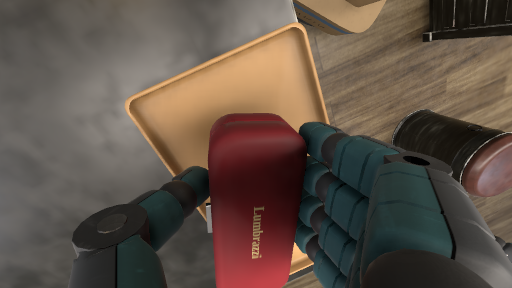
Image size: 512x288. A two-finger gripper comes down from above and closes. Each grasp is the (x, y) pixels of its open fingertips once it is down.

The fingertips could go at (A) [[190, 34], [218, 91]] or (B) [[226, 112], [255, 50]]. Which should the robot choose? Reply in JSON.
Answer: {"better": "A", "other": "finger_hits_object"}

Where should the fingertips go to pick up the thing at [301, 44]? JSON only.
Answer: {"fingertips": [[204, 46], [218, 75]]}

